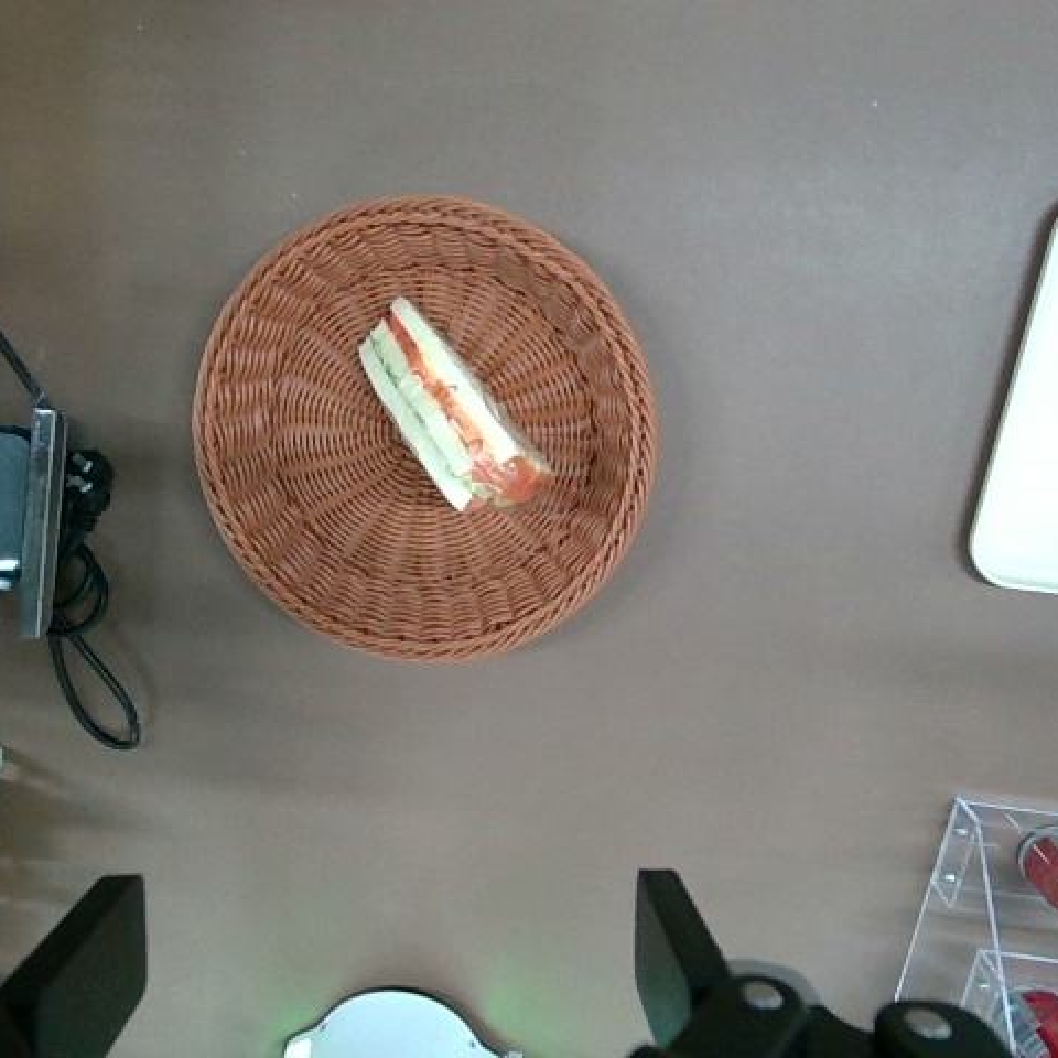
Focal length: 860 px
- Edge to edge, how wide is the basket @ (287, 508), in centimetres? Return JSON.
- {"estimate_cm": 29.1}
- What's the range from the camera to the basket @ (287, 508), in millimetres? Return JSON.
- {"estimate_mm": 589}
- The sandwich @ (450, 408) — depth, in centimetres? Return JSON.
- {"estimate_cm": 48.1}
